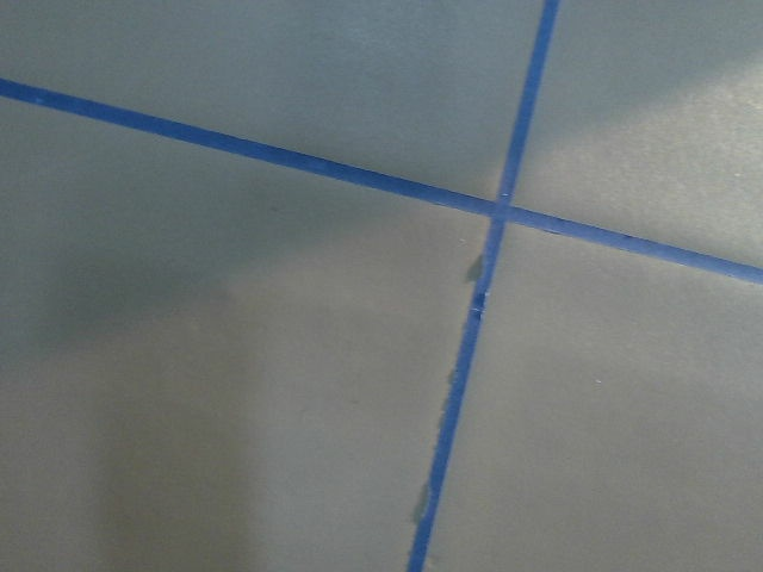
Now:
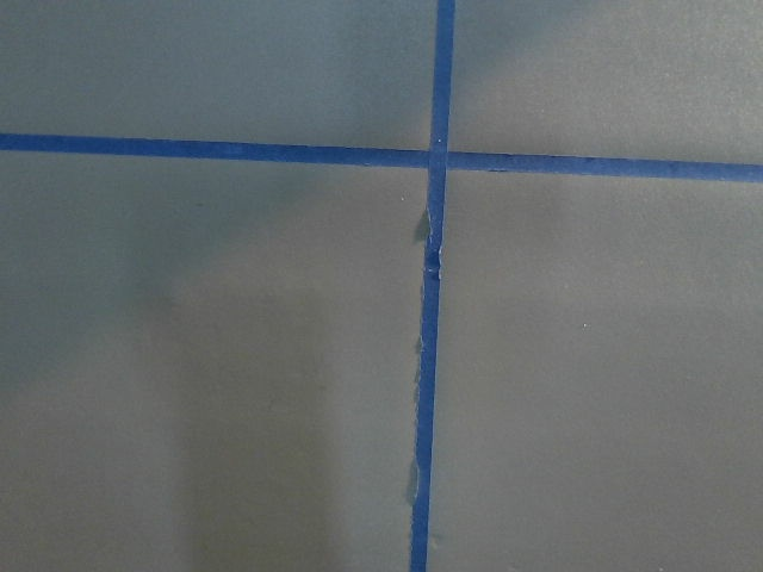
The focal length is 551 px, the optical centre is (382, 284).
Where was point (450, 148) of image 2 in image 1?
[512, 203]
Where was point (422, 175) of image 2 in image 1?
[484, 222]
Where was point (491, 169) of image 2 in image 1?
[544, 229]
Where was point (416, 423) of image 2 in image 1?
[436, 447]
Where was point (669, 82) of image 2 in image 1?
[702, 185]
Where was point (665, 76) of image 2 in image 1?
[700, 179]
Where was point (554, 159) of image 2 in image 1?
[599, 231]
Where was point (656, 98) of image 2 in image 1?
[690, 196]
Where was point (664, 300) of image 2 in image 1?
[666, 371]
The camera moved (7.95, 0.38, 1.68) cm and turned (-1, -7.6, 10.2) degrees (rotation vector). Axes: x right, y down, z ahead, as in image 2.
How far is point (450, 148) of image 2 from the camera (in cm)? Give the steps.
Match in image 1: (512, 203)
Lens distortion: small
Without the rotation = (512, 203) rotated by (1, 7.6, -10.2) degrees = (574, 160)
Parallax in x = 574 − 450 = 124 px
Pixels from centre = 574 − 382 = 192 px
Depth = (focal length × move right − pixels from centre × move ahead) ÷ parallax = (551 × 7.95 − 192 × 1.68) ÷ 124 = (4380.45 − 322.56) ÷ 124 = 4057.89 ÷ 124 = 32.7 cm
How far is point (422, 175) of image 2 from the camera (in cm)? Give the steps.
Match in image 1: (484, 222)
Lens distortion: small
Without the rotation = (484, 222) rotated by (1, 7.6, -10.2) degrees = (548, 186)
Parallax in x = 548 − 422 = 126 px
Pixels from centre = 548 − 382 = 166 px
Depth = (focal length × move right − pixels from centre × move ahead) ÷ parallax = (551 × 7.95 − 166 × 1.68) ÷ 126 = (4380.45 − 278.88) ÷ 126 = 4101.57 ÷ 126 = 32.6 cm
